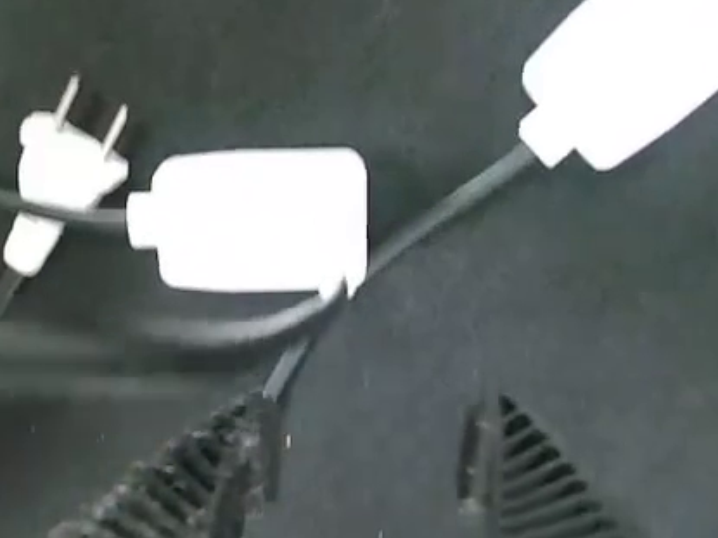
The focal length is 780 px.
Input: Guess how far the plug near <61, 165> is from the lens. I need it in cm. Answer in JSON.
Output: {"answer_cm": 18.8}
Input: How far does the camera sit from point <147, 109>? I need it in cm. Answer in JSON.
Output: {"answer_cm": 19.2}
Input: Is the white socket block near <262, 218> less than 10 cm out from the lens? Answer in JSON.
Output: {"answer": false}
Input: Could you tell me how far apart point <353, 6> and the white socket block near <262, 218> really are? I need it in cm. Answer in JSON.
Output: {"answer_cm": 5.3}
